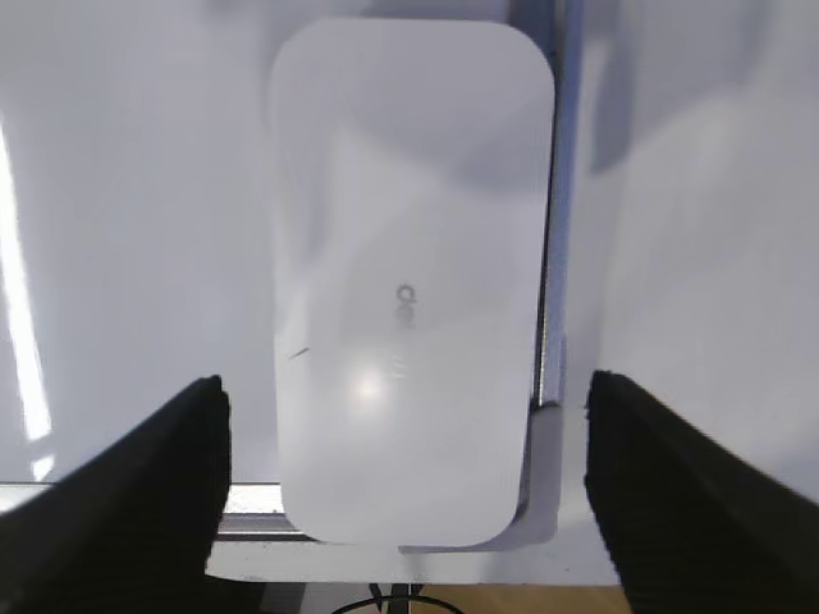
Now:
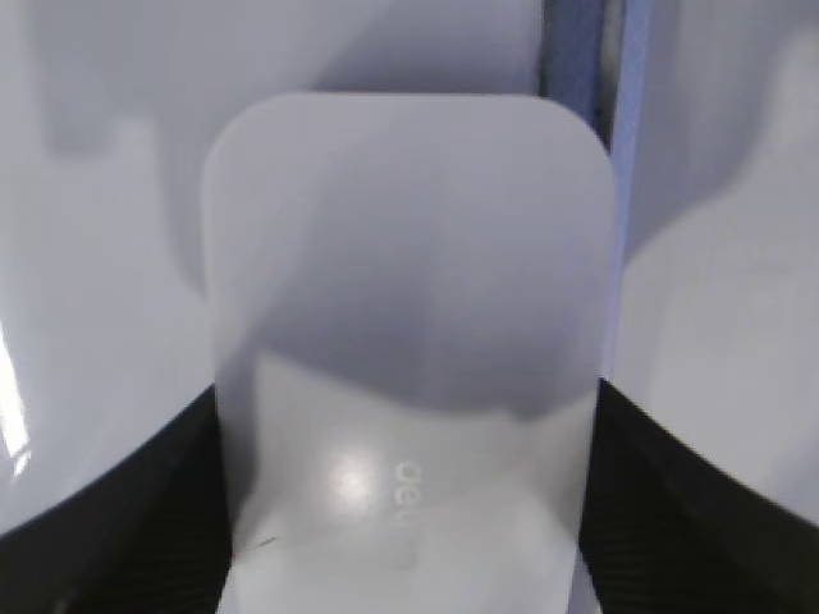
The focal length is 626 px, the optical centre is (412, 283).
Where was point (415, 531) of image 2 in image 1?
[409, 347]
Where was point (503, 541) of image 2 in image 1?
[475, 360]
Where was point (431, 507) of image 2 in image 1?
[422, 327]
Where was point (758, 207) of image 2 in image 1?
[686, 143]
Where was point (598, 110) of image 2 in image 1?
[554, 51]
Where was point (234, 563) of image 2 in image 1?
[276, 370]
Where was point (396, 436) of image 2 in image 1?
[396, 267]
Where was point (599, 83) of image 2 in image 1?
[555, 36]
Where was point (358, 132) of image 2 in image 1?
[377, 44]
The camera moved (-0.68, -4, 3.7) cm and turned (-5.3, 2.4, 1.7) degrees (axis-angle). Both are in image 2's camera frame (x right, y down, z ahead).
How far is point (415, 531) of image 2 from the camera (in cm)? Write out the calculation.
Match in image 1: (409, 347)
Lens distortion: small
With the camera's turn undone = (409, 347) rotated by (5.3, -2.4, -1.7) degrees = (384, 289)
Shift in y = 289 - 531 = -242 px
Pixels from centre = 289 - 283 = 6 px
Depth = (focal length * move down - pixels from centre * move ahead) / shift = (626 * (-4) - 6 * 3.7) / (-242) = (-2504 - 22.2) / (-242) = -2526.2 / (-242) = 10.4 cm
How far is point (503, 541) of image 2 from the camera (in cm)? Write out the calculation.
Match in image 1: (475, 360)
Lens distortion: small
With the camera's turn undone = (475, 360) rotated by (5.3, -2.4, -1.7) degrees = (450, 300)
Shift in y = 300 - 541 = -241 px
Pixels from centre = 300 - 283 = 17 px
Depth = (focal length * move down - pixels from centre * move ahead) / shift = (626 * (-4) - 17 * 3.7) / (-241) = (-2504 - 62.9) / (-241) = -2566.9 / (-241) = 10.7 cm
